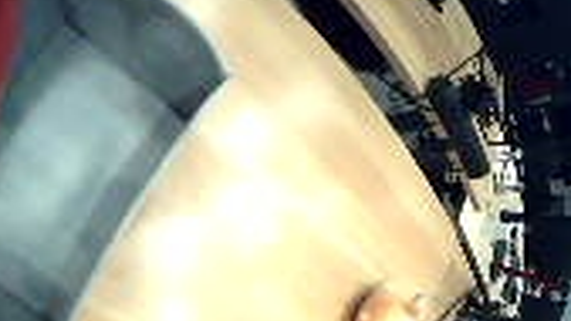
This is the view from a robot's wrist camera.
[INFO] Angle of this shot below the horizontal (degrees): 60
